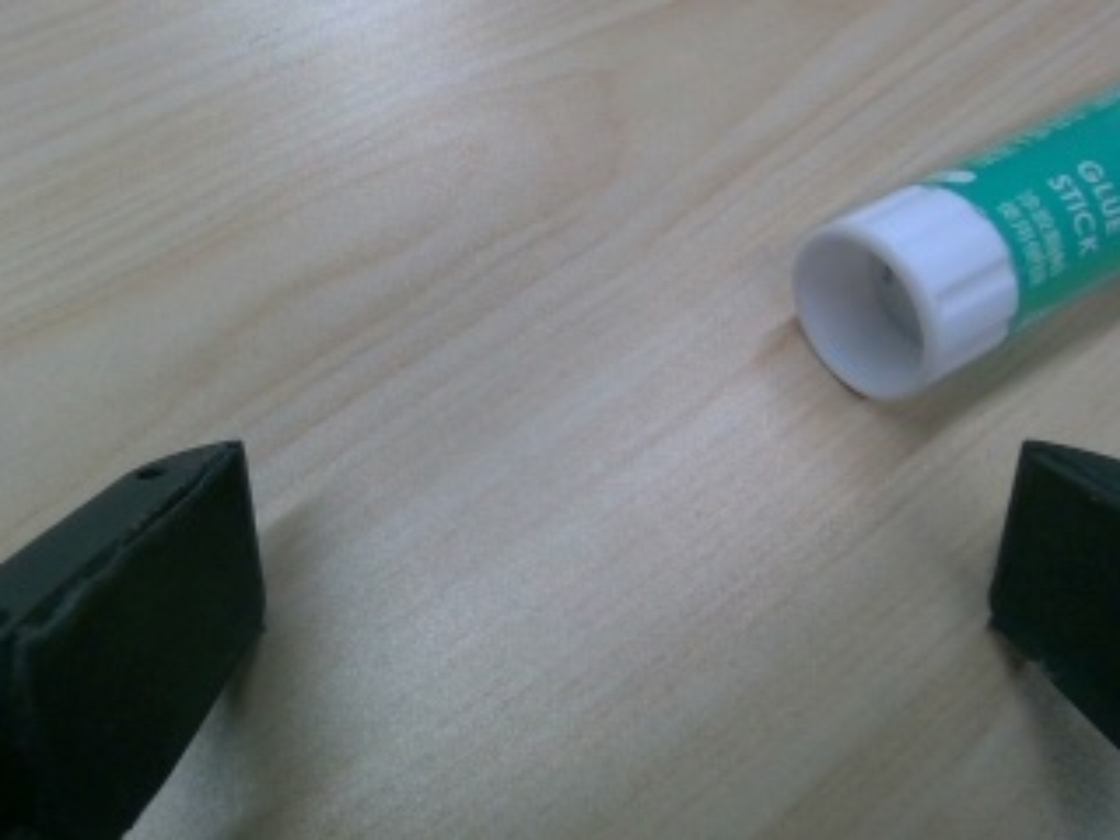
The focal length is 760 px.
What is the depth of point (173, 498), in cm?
7.2
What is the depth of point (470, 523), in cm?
10.6
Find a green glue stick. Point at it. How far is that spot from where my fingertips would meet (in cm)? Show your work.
Where the fingertips would meet: pixel (614, 471), depth ≈ 11.4 cm
Green glue stick: pixel (943, 267), depth ≈ 9.3 cm
Ahead = object depth - fingertip depth = 9.3 - 11.4 = -2.1 cm
Right of the fingertips ≈ 3.9 cm
Down from the fingertips ≈ -2.6 cm
Distance = √(ahead² + right² + down²) = √((-2.1)² + 3.9² + (-2.6)²) = 5.1 cm
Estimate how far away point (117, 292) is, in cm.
12.3
